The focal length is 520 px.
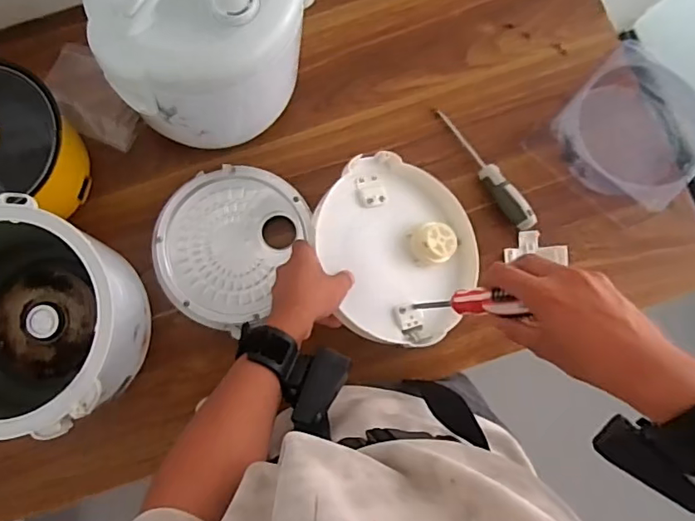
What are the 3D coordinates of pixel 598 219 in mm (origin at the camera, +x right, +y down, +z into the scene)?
(294, -49, 691)

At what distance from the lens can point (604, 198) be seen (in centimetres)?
69.3

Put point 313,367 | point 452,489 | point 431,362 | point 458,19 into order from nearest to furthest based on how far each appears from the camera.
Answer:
1. point 452,489
2. point 313,367
3. point 431,362
4. point 458,19

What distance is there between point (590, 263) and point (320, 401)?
412 mm

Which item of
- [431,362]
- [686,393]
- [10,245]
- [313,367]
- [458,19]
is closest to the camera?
[686,393]

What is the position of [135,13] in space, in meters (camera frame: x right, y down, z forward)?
(-0.183, -0.212, 0.431)

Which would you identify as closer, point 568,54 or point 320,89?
point 320,89

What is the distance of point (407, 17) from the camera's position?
2.347 ft

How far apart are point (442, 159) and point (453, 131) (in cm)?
4.2

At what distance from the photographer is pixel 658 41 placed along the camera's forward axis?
5.061 ft

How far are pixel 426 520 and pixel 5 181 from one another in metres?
0.539

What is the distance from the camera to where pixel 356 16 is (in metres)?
0.699

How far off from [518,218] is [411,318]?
18.1cm

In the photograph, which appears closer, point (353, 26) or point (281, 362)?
point (281, 362)

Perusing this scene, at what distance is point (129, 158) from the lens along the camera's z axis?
62.5 centimetres

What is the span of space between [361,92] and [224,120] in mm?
189

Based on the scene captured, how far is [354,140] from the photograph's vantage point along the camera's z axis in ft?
2.210

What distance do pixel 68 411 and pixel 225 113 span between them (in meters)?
0.347

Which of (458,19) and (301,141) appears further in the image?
(458,19)

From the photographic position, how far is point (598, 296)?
413 millimetres

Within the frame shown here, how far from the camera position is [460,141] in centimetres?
69.1

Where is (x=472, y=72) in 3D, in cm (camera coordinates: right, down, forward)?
(15.0, -23.8, 70.4)

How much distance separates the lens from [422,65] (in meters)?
0.700
